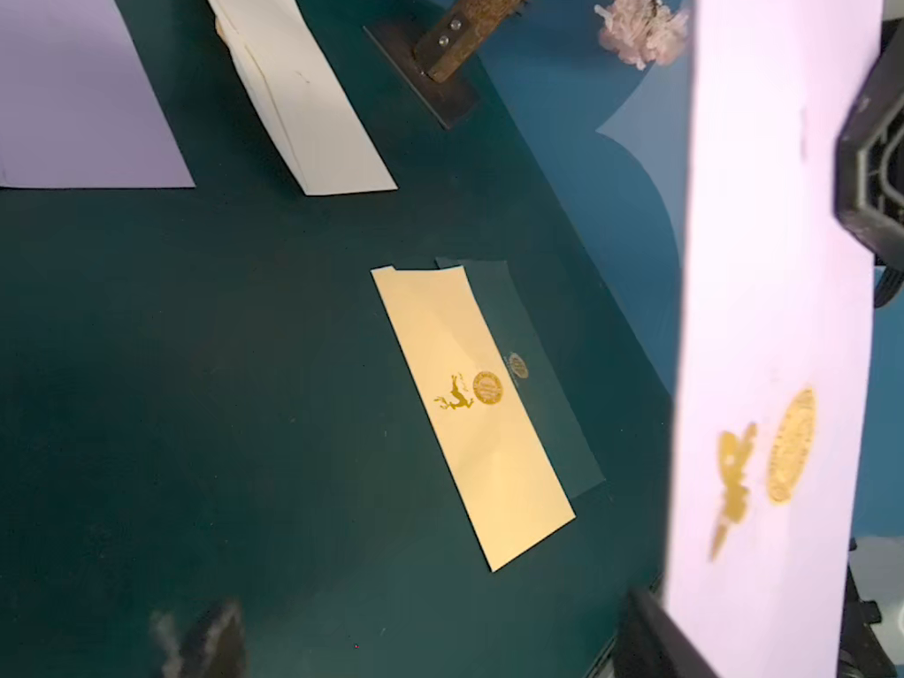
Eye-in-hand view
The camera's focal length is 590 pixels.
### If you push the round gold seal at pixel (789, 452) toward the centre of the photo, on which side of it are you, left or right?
right

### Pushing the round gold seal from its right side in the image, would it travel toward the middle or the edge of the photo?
the middle

